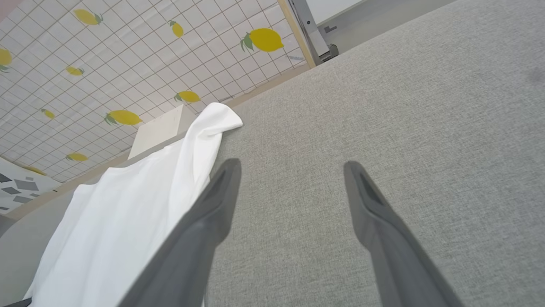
### how far between the white box at (158, 130) and point (340, 44)
Reply in plain English.
About 681 mm apart.

### I'm checking: the lemon-print tiled wall at (103, 32) further than 400 mm from the camera? (Y/N)
Y

### For point (201, 216) and the white box at (158, 130), which is farther from the camera? Reply in plain English.
The white box at (158, 130) is further.

### Of point (244, 55) and point (49, 169), which lies nearer to the camera? Reply in plain English.
point (244, 55)

### Could you work out the distance between point (244, 55) and the lemon-print tiled wall at (103, 32)? Reply in plain English.
Approximately 383 mm.

### Distance from camera to point (337, 83): does it exceed 600 mm? (Y/N)
N

### For point (319, 296) and point (338, 95), which is farther from the camera? Reply in plain English.
Point (338, 95), by depth.

### From where this photo was taken, how far away is point (340, 44)? Reply in plain English.
Approximately 872 mm.

